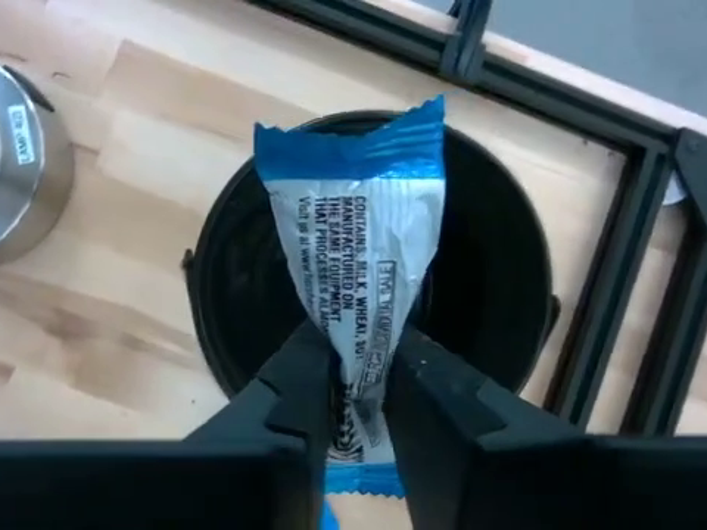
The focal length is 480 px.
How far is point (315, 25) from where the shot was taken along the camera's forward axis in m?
0.314

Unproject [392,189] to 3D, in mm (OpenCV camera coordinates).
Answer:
(6, -12, 78)

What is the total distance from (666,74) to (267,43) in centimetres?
134.4

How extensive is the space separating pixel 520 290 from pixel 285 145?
175 mm

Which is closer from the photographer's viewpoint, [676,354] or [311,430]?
[311,430]

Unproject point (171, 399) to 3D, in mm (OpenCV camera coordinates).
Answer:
(-115, 85, 295)

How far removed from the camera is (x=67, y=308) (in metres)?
0.289

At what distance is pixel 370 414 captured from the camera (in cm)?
8.9

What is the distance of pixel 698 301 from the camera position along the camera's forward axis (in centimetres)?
32.0

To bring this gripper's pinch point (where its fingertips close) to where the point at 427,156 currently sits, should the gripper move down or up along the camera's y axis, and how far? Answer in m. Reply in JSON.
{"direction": "up", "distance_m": 0.035}

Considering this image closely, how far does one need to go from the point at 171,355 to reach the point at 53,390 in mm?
76

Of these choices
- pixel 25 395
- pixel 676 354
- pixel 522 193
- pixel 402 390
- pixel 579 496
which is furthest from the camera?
pixel 676 354

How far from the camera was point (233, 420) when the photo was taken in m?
0.062

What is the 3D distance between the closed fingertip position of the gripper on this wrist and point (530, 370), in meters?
0.116

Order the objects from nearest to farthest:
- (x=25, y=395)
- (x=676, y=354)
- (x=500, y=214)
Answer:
(x=500, y=214) < (x=25, y=395) < (x=676, y=354)

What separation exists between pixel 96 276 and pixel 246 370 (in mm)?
144

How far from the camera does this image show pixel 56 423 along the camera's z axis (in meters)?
0.285

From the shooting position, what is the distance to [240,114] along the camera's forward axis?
0.307 metres

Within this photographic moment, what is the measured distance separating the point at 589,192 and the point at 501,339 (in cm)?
15.4

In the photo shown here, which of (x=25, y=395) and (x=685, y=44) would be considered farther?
(x=685, y=44)

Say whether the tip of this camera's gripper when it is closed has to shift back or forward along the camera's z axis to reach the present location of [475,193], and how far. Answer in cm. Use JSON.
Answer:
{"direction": "forward", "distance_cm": 13.2}

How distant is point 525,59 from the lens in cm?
32.6

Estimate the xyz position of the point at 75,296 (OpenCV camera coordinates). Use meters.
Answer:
(-0.175, 0.020, 0.290)

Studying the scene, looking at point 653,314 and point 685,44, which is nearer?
point 653,314

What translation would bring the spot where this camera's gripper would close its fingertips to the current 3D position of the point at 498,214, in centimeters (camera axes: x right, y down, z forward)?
(6.5, -4.2, 12.3)

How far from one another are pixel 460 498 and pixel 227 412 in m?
0.033

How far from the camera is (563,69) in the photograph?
33.1 centimetres
